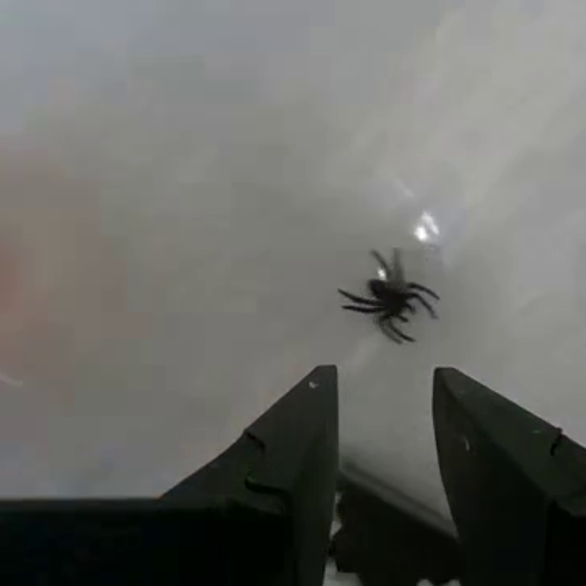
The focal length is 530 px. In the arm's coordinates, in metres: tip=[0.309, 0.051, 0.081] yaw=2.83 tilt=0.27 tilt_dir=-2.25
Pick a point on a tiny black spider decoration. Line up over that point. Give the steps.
Tiny black spider decoration: pixel (394, 290)
Spot straight below the gripper: (345, 327)
Gap right in the picture ≈ 0.018 m
Gap up in the picture ≈ 0.013 m
Picture right, in the arm's axes = (cos(yaw), sin(yaw)) = (cos(2.83), sin(2.83)) = (-0.952, 0.307)
Picture up, in the arm's axes = (-sin(yaw), cos(yaw)) = (-0.307, -0.952)
Move = gap right · picture right + gap up · picture up = 0.018 · (-0.952, 0.307) + 0.013 · (-0.307, -0.952) = (-0.021, -0.007) m
Goal = tip + move = (0.309, 0.051) + (-0.021, -0.007) = (0.288, 0.044) m
Distance to move = √((-0.021)² + (-0.007)²) = 0.022 m
Lined up to begin with (within 0.02 m)? 0.022 ≥ 0.02, so no
